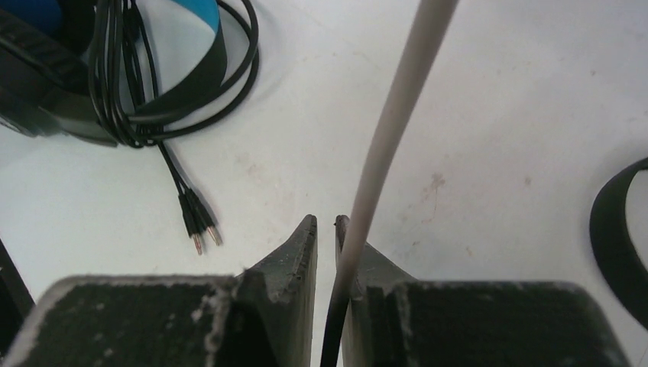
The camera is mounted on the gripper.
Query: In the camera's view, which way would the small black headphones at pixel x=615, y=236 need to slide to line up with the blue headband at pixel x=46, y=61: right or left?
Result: left
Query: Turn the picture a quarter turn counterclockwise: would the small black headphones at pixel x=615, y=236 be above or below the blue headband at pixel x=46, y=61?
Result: above
